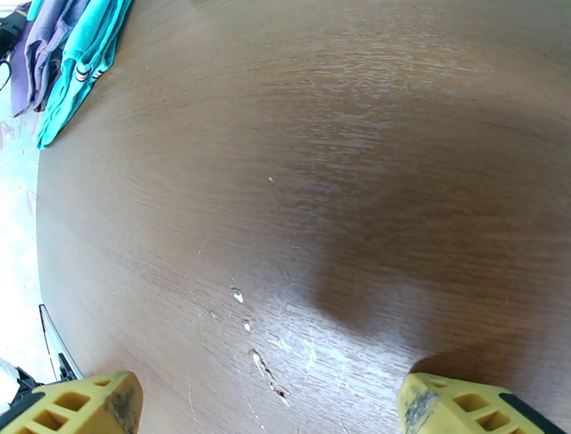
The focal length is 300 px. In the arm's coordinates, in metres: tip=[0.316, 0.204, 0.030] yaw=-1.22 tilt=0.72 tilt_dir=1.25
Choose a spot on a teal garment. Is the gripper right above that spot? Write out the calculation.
Teal garment: pixel (90, 47)
Spot straight below the gripper: (317, 364)
Error right in the image ≈ -0.195 m
Error up in the image ≈ 0.214 m
Image right, in the arm's axes = (cos(yaw), sin(yaw)) = (cos(-1.22), sin(-1.22)) = (0.344, -0.939)
Image up, in the arm's axes = (-sin(yaw), cos(yaw)) = (0.939, 0.344)
Move = error right * image right + error up * image up = -0.195 * (0.344, -0.939) + 0.214 * (0.939, 0.344) = (0.134, 0.257) m
New position = tip + move = (0.316, 0.204) + (0.134, 0.257) = (0.450, 0.461) m
Length of the move = sqrt(0.134^2 + 0.257^2) = 0.290 m
Lined up (within 0.02 m)? 0.290 >= 0.02, so no
